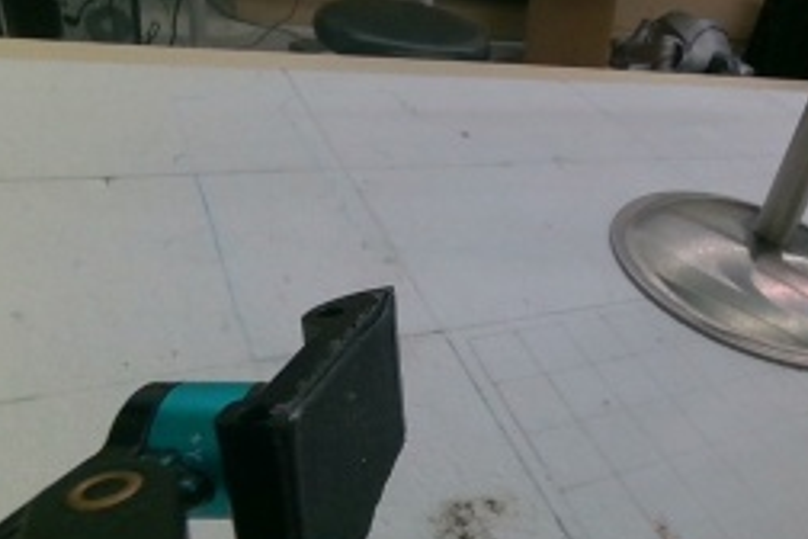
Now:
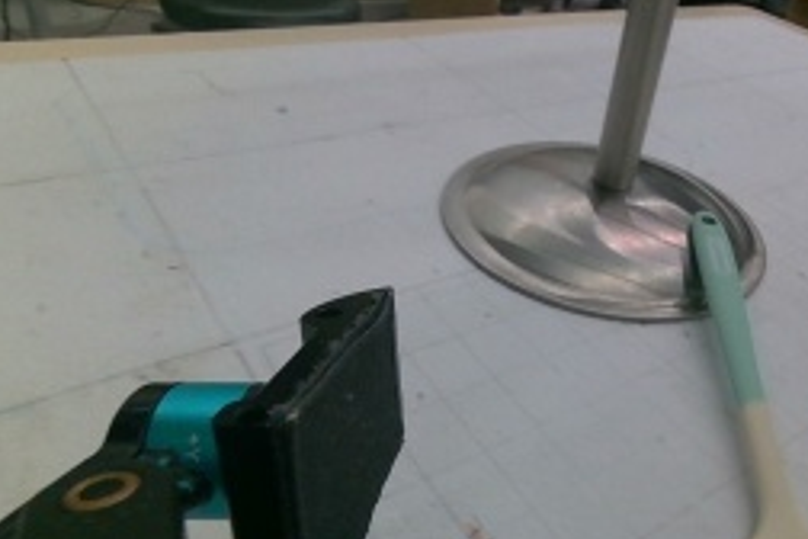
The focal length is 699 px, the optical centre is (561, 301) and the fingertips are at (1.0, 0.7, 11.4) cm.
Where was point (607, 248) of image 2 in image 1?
[762, 296]
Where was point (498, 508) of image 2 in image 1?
[681, 511]
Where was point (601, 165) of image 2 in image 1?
[766, 216]
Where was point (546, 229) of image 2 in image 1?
[704, 272]
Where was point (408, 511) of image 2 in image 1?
[604, 500]
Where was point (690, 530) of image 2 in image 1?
out of view
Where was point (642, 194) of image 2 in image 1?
[794, 251]
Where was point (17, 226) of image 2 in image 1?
[260, 207]
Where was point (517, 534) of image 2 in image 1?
[699, 536]
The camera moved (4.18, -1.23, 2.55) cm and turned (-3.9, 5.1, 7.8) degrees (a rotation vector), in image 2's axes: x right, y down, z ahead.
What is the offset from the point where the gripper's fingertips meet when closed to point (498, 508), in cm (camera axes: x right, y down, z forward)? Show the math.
In image 1: (681, 511)
Lens distortion: small
With the camera's turn undone = (681, 511) rotated by (3.9, -5.1, -7.8) degrees = (640, 445)
Disparity in x = 640 - 498 = 142 px
Pixels from centre = 640 - 561 = 79 px
Depth = (focal length * move right - pixels from centre * move ahead) / disparity = (699 * 4.18 - 79 * 2.55) / 142 = (2921.82 - 201.45) / 142 = 2720.37 / 142 = 19.2 cm
Right of the camera = (x - centre x) * depth / focal length = (498 - 561) * 19.2 / 699 = -1.7 cm
Down from the camera = (y - centre y) * depth / focal length = (508 - 301) * 19.2 / 699 = 5.7 cm
From the fingertips = (right, down, depth) - fingertips = (-1.7, 5.7, 19.2) - (1.0, 0.7, 11.4) = (-2.7, 5.0, 7.8) cm
Between the fingers? no
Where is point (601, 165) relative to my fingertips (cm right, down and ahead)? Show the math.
In image 1: (766, 216)
Lens distortion: small
With the camera's turn undone = (766, 216) rotated by (3.9, -5.1, -7.8) degrees = (686, 147)
Disparity in x = 686 - 601 = 85 px
Pixels from centre = 686 - 561 = 125 px
Depth = (focal length * move right - pixels from centre * move ahead) / disparity = (699 * 4.18 - 125 * 2.55) / 85 = (2921.82 - 318.75) / 85 = 2603.07 / 85 = 30.6 cm
Right of the camera = (x - centre x) * depth / focal length = (601 - 561) * 30.6 / 699 = 1.8 cm
Down from the camera = (y - centre y) * depth / focal length = (165 - 301) * 30.6 / 699 = -6.0 cm
From the fingertips = (right, down, depth) - fingertips = (1.8, -6.0, 30.6) - (1.0, 0.7, 11.4) = (0.8, -6.7, 19.2) cm
Between the fingers? no
